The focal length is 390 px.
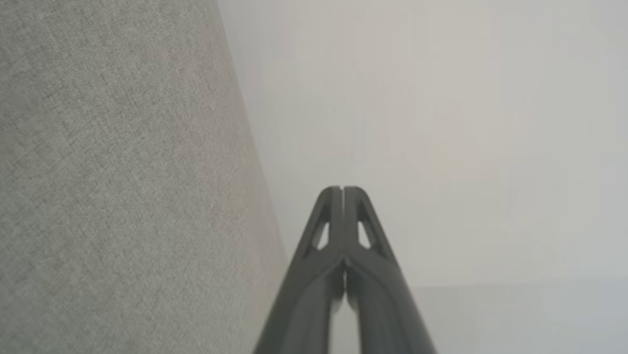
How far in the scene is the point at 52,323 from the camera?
0.566ft

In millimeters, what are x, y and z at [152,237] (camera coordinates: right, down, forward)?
(-93, 34, 236)

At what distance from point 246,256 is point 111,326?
17.6 centimetres

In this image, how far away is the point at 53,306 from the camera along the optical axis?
0.17m

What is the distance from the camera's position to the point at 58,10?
0.17 m

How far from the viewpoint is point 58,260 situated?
0.571 ft

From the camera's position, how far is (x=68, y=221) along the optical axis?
0.585 ft

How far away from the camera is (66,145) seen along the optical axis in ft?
0.58

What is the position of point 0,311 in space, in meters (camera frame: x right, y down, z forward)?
(-0.114, 0.049, 0.151)

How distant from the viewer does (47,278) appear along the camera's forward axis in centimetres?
17.0

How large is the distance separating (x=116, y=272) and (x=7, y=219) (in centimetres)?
6.6

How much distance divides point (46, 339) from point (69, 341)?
0.48 inches

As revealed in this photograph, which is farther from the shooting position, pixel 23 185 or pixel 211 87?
pixel 211 87

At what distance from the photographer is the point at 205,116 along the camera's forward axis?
0.995ft

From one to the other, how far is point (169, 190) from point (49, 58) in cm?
10.7

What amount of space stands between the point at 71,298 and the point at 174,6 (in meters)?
0.19

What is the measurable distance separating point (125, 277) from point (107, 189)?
47 mm

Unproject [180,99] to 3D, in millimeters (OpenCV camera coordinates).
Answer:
(-92, -54, 269)

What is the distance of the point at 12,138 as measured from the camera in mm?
152

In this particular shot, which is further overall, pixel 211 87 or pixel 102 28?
pixel 211 87
